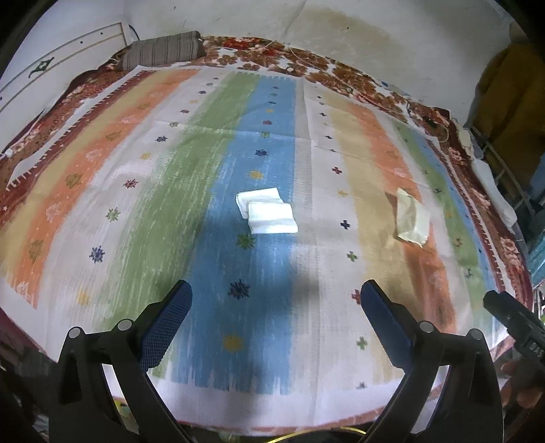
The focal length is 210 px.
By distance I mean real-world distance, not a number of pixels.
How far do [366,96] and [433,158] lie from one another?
0.385 m

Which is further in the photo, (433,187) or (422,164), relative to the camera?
(422,164)

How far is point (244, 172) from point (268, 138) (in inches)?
4.54

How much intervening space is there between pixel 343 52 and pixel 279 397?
1214mm

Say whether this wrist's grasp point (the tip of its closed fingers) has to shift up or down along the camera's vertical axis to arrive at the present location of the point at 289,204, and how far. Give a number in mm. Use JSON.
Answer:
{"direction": "up", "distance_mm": 64}

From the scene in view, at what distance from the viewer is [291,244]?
0.854 feet

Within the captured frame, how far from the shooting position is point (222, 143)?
34.4 cm

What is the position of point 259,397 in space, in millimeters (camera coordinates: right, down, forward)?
(-16, 170, 154)

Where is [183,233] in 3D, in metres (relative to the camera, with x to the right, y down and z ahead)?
(-0.112, 0.010, 0.235)

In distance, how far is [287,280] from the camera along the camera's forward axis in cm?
23.2

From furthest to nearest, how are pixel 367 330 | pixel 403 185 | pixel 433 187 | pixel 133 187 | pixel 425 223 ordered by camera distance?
pixel 433 187 → pixel 403 185 → pixel 425 223 → pixel 133 187 → pixel 367 330

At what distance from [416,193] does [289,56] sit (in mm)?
817

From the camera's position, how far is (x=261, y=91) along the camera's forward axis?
1.672 ft

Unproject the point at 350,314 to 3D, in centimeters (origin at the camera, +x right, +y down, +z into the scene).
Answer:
(8.8, 10.6, 22.1)

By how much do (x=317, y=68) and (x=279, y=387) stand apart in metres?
1.036

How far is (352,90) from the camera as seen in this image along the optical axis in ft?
2.318

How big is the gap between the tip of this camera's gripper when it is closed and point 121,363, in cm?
10.2

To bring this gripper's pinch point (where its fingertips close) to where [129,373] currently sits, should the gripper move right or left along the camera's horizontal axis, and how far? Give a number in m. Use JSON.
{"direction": "left", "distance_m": 0.046}

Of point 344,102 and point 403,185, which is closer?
point 403,185

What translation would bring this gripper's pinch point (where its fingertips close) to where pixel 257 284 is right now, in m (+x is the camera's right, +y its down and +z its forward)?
(-0.021, 0.030, 0.093)

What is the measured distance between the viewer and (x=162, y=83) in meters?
0.462

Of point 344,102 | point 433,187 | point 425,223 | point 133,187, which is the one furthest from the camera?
point 344,102

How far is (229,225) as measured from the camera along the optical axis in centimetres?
25.6

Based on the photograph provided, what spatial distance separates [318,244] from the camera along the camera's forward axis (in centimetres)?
27.0

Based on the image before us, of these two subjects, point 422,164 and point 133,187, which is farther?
point 422,164

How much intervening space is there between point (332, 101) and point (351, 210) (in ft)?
1.495

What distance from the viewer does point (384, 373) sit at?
0.595 ft
